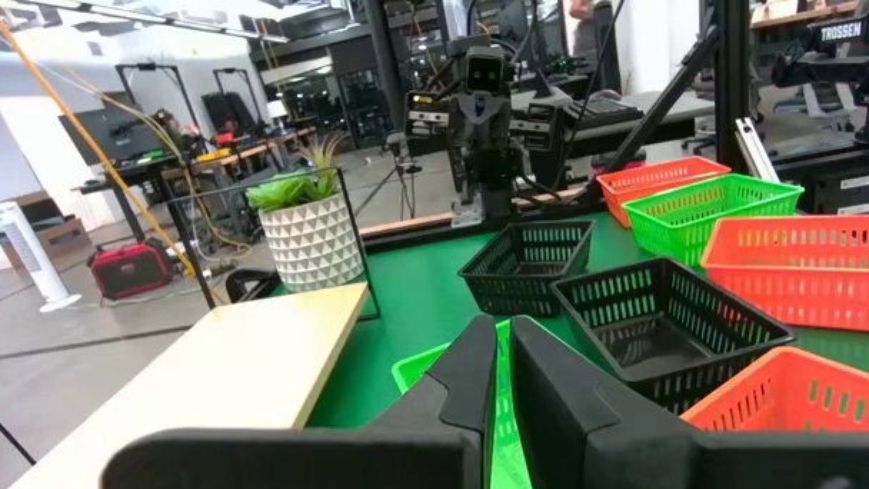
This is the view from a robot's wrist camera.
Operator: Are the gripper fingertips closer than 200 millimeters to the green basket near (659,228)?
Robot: no
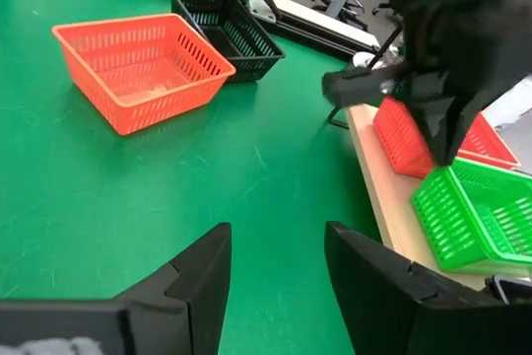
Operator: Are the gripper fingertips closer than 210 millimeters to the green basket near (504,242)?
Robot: no
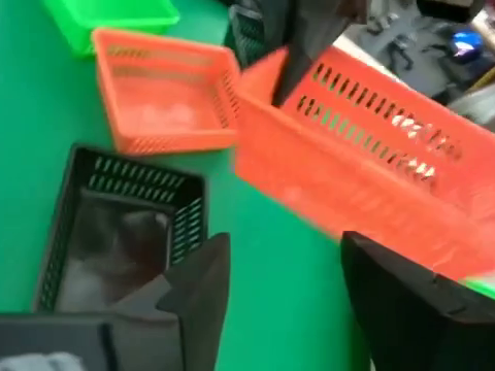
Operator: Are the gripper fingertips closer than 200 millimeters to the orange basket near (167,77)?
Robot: no
